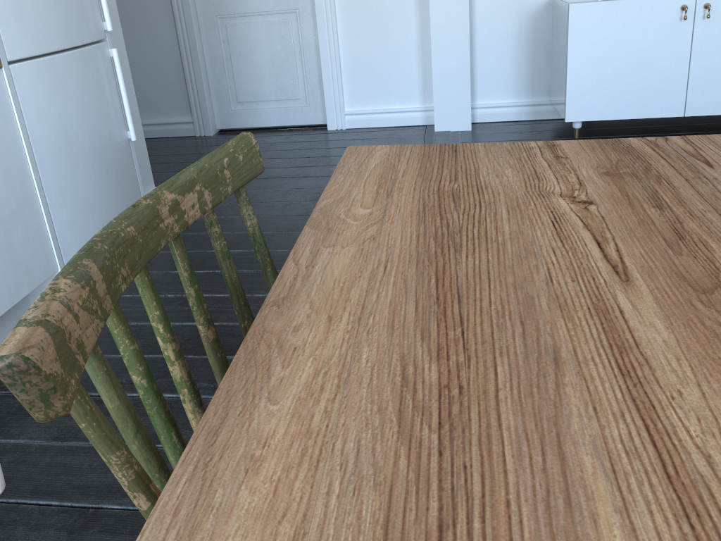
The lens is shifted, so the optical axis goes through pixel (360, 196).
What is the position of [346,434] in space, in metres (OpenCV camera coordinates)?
(-0.01, 0.16, 0.41)

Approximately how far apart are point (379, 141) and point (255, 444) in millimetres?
3375

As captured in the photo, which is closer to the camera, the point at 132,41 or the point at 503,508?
the point at 503,508

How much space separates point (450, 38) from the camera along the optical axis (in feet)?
11.9

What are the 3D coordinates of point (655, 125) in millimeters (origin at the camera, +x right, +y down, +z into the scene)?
(1703, -412, 3574)

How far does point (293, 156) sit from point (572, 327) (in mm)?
3137

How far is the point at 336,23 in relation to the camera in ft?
12.6

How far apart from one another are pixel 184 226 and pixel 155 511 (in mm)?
318

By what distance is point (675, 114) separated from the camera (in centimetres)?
325

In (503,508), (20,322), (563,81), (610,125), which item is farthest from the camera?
(610,125)

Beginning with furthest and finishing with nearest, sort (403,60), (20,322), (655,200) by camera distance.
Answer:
1. (403,60)
2. (655,200)
3. (20,322)

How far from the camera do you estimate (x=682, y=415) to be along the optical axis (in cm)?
40

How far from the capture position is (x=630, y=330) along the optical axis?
1.63 ft

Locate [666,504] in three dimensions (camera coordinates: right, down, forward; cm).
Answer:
(17, 17, 34)

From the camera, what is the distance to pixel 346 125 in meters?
4.07

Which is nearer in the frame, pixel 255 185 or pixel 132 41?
pixel 255 185

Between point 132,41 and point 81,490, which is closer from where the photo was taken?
point 81,490

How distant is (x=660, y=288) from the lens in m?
0.55

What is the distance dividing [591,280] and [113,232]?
43 cm

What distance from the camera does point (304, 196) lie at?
115 inches

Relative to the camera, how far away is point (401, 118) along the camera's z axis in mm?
4003

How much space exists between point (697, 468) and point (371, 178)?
0.58 m

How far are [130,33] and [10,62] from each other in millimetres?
2285
